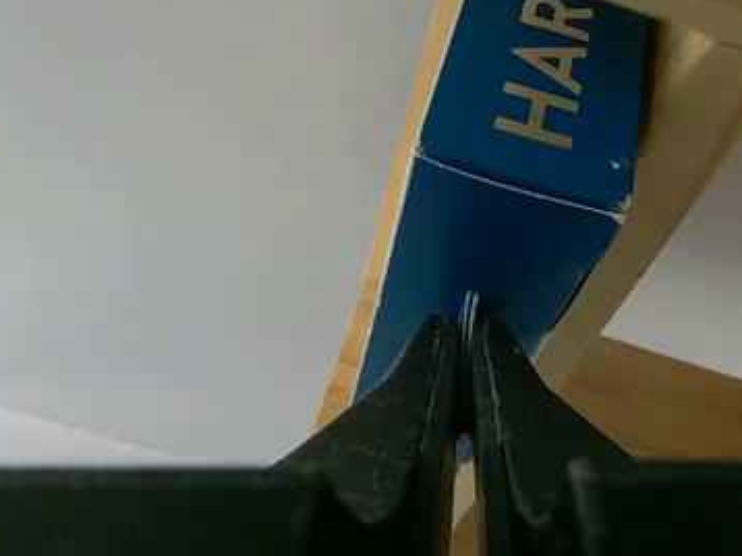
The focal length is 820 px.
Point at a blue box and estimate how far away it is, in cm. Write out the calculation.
Location: (521, 177)
Opposite edges: (411, 167), (618, 225)
Apparent size = sqrt((618 - 411)^2 + (225 - 167)^2) = 215 px
True size ≈ 3.3 cm
Distance = focal length * true size / apparent size = 820 * 3.3 / 215 = 12.6 cm
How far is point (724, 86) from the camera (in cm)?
14.2
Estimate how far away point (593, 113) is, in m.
0.138
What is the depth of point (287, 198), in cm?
56.6
